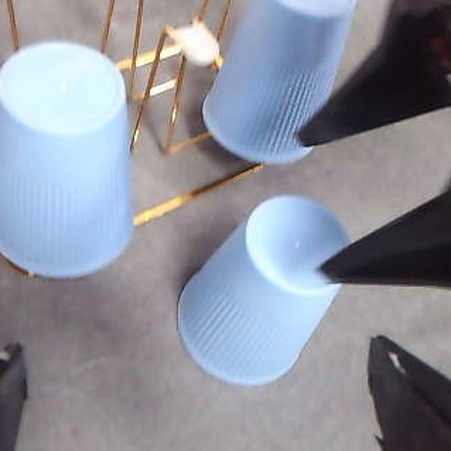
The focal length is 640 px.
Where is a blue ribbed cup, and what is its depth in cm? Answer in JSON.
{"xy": [61, 163], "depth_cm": 29.2}
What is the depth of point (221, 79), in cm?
42.1
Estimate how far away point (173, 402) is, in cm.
37.4
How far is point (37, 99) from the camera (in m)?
0.286
